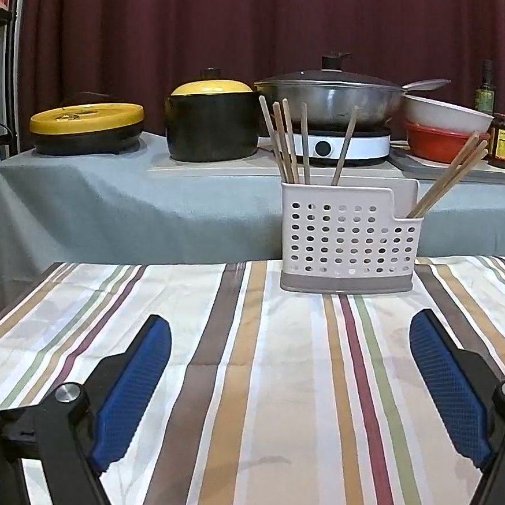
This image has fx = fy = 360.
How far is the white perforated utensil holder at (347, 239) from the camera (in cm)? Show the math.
Physical span ≈ 18.0 cm
Edges: (282, 233), (418, 237)
Span in the image = sqrt((418 - 282)^2 + (237 - 233)^2) = 136 px
Depth = focal length * physical span / span in the image = 360 * 18.0 / 136 = 47.6 cm
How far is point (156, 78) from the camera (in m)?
1.019
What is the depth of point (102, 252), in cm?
63.9
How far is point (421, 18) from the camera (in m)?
0.949
